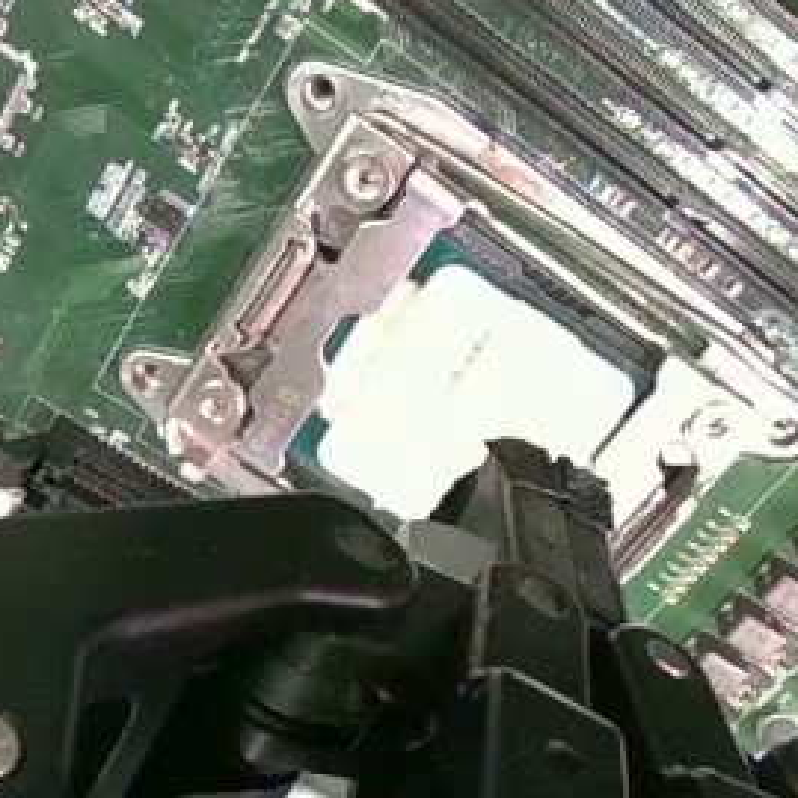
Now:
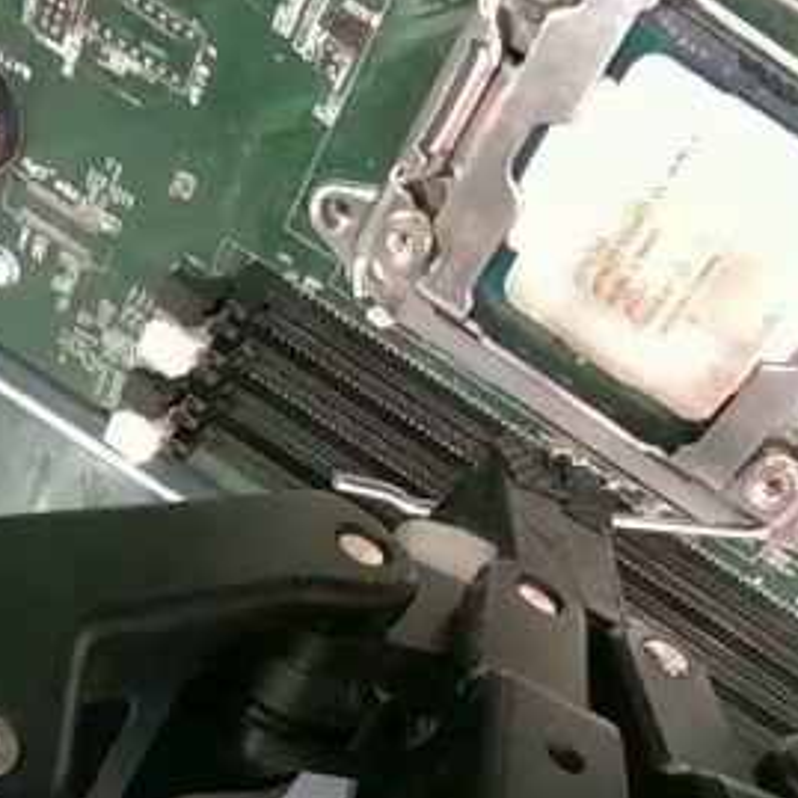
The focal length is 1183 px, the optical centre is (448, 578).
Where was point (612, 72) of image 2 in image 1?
[416, 276]
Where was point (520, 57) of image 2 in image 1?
[333, 257]
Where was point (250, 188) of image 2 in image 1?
[58, 349]
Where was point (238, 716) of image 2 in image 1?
on the gripper
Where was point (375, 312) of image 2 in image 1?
[186, 467]
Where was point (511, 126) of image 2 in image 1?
[324, 314]
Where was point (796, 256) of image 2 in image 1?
[573, 429]
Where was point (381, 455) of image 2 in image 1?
hidden
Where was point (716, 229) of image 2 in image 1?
[503, 406]
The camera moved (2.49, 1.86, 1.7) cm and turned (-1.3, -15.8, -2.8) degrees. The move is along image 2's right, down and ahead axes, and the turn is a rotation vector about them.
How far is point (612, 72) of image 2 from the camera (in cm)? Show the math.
In image 1: (416, 276)
Lens distortion: small
With the camera's turn undone = (416, 276) rotated by (1.3, 15.8, 2.8) degrees = (766, 243)
Parallax in y = 243 − 72 = 171 px
Pixels from centre = 243 − 578 = -335 px
Depth = (focal length × move down − pixels from centre × move ahead) ÷ parallax = (1183 × 1.86 − (-335) × 1.7) ÷ 171 = (2200.38 − (-569.5)) ÷ 171 = 2769.88 ÷ 171 = 16.2 cm
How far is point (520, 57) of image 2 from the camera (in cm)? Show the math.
In image 1: (333, 257)
Lens distortion: small
With the camera's turn undone = (333, 257) rotated by (1.3, 15.8, 2.8) degrees = (679, 226)
Parallax in y = 226 − 57 = 169 px
Pixels from centre = 226 − 578 = -352 px
Depth = (focal length × move down − pixels from centre × move ahead) ÷ parallax = (1183 × 1.86 − (-352) × 1.7) ÷ 169 = (2200.38 − (-598.4)) ÷ 169 = 2798.78 ÷ 169 = 16.6 cm
